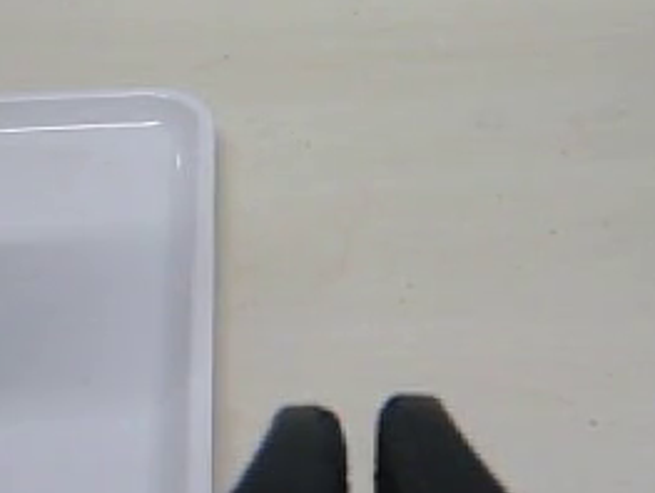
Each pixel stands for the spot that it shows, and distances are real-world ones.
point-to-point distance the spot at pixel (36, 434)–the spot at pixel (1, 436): 0.01 m
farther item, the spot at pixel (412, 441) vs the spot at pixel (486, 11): the spot at pixel (486, 11)
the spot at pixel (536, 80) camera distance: 0.54 m
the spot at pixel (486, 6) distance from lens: 0.60 m
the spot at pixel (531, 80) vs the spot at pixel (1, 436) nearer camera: the spot at pixel (1, 436)
